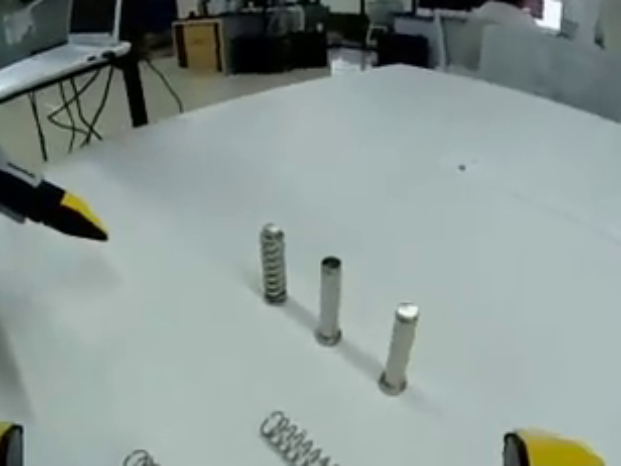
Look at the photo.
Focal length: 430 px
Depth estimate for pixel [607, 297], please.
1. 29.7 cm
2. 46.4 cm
1.
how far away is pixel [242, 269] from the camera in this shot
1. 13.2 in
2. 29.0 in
1.
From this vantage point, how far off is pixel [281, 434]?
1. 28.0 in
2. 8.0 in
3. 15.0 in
2.
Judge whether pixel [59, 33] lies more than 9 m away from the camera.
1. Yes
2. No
2.
